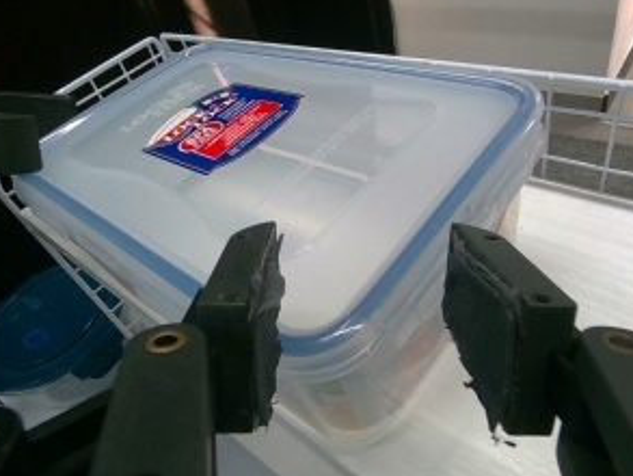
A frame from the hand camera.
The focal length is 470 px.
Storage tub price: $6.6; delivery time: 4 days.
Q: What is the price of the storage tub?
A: The storage tub costs $6.6.
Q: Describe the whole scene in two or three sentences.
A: A clear plastic food container with a blue-edged lid and a blue and red label sits in a white wire rack or basket. Black gripper fingers with worn, ragged pads reach in from the bottom of the view. Another container with a dark blue lid is partly visible at the lower left.
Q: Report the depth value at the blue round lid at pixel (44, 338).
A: 42.4cm
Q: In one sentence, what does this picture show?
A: The picture shows a black gripper positioned near a clear, lidded plastic container by a white wire rack.
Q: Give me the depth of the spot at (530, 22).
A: 144.3cm
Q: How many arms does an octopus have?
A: Eight arms
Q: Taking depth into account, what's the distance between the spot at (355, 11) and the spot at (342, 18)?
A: 4.7cm
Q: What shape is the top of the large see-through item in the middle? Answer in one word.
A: Rectangular
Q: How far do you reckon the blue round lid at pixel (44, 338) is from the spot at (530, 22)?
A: 156.6cm
